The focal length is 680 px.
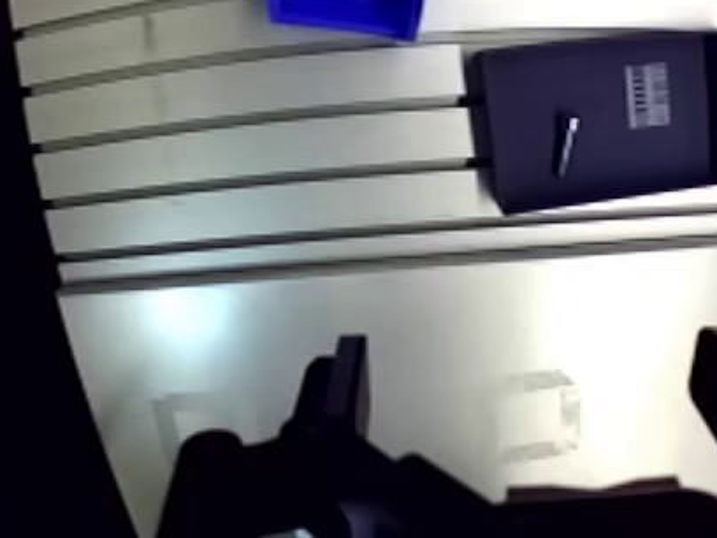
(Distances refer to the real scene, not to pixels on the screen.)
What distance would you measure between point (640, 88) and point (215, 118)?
337 mm

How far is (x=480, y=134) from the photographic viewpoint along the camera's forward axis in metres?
0.511

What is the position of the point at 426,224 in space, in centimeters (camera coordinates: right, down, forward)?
(5.5, -3.6, 54.4)

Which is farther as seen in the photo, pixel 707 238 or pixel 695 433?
pixel 695 433

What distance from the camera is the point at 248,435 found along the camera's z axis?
60.7cm

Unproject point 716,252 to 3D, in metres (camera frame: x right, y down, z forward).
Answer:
(0.311, -0.015, 0.530)

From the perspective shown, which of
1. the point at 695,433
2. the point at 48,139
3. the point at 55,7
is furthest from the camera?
the point at 695,433

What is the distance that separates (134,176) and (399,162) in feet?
0.713

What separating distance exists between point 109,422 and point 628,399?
0.492 m

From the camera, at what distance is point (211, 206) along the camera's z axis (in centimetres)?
54.0

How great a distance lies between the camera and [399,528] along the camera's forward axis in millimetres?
94

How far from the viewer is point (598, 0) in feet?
1.531

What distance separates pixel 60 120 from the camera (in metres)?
0.514

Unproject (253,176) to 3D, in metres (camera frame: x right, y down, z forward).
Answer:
(-0.084, -0.074, 0.535)

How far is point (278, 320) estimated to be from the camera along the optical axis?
1.847 feet

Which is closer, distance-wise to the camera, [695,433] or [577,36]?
[577,36]

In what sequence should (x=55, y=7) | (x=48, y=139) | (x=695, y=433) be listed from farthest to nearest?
(x=695, y=433) > (x=48, y=139) > (x=55, y=7)

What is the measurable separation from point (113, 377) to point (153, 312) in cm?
8.4

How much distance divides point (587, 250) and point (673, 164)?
0.339 ft

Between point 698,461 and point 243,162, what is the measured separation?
0.529 meters

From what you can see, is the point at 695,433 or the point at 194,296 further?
the point at 695,433

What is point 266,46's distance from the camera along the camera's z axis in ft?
1.612

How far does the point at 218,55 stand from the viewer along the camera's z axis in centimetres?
49.7
